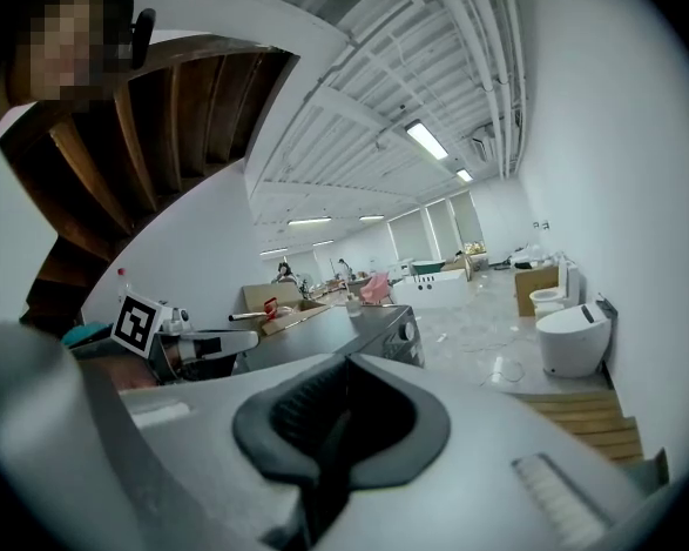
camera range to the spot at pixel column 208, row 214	142 centimeters
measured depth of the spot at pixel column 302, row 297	188 centimeters
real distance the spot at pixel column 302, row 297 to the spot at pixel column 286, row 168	190 centimeters
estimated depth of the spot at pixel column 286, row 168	229 centimeters
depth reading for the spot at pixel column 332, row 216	460 centimeters
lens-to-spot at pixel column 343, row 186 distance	350 centimeters
